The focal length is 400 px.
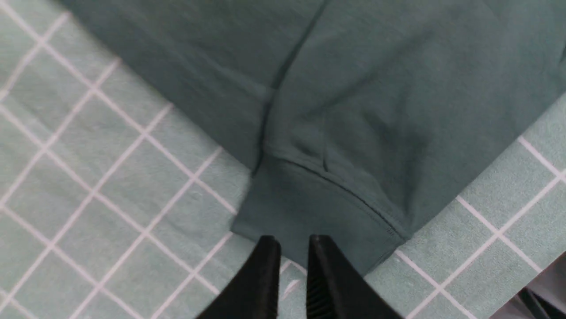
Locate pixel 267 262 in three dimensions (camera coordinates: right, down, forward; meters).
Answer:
(-0.004, 0.023, 0.096)

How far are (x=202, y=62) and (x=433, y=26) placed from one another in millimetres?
131

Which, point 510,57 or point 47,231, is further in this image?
point 47,231

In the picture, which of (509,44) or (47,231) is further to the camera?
(47,231)

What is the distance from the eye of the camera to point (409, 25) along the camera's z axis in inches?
8.78

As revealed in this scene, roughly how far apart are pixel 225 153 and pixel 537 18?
18.9 centimetres

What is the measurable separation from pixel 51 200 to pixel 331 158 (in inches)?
6.78

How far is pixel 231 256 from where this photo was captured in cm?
24.6

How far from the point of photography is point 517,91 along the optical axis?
0.732ft

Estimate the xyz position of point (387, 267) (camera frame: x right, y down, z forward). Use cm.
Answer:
(6.2, 6.3, 24.3)

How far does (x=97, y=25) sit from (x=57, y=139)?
2.81 inches

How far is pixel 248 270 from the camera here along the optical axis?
0.302ft

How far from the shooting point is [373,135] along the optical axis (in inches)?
9.10

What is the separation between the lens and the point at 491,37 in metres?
0.222

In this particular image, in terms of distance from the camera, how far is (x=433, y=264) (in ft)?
0.790

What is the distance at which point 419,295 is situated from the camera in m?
0.245

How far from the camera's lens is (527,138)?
0.227 m

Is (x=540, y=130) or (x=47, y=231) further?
(x=47, y=231)

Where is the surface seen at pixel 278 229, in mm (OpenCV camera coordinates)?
(-4, 39, 240)

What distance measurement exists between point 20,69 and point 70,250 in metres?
0.113

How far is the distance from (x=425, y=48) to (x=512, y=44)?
4.8cm
